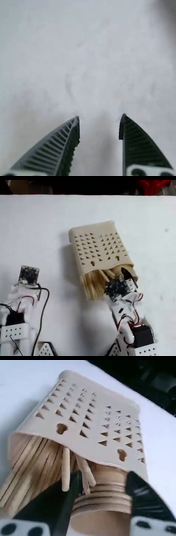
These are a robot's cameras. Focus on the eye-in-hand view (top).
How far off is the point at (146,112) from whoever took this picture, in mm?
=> about 157 mm
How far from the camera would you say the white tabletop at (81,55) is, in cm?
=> about 20.4 cm
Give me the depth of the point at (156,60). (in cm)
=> about 16.9 cm
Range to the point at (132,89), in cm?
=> about 16.9 cm
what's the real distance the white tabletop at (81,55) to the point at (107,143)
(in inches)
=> about 4.2 in
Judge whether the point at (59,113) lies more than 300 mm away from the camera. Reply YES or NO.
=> NO
